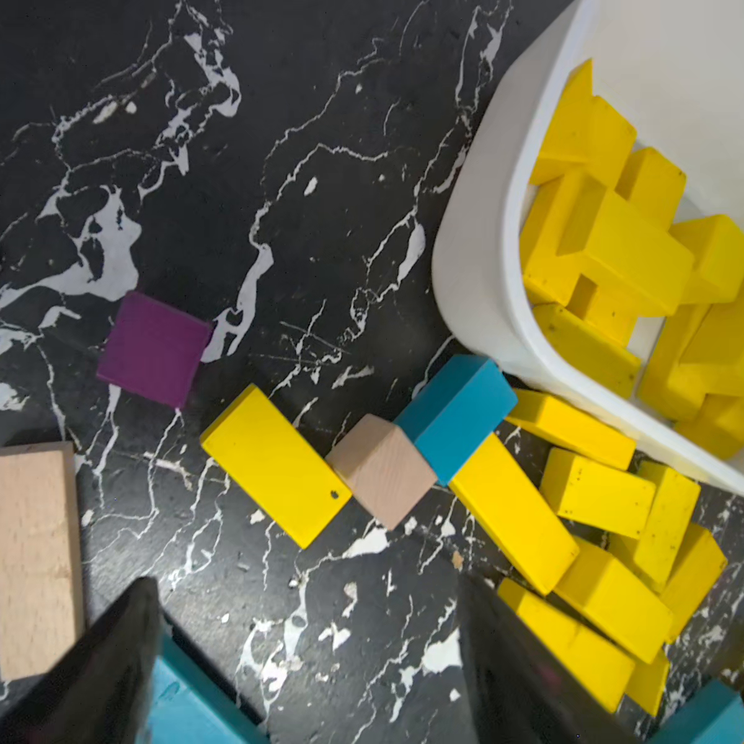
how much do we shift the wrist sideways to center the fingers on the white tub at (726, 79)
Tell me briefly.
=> From here, 0.181 m right.
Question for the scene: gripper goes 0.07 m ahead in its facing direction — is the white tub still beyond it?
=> Yes
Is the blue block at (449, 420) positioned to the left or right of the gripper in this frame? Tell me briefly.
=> right
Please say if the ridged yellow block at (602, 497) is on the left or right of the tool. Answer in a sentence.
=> That's right.
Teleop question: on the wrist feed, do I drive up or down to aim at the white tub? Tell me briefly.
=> In the picture, up.
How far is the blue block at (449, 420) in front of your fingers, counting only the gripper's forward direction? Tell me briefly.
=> 0.082 m or so.
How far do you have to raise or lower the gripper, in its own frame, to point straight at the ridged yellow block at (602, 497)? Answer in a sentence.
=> Move the gripper 0.064 m down.
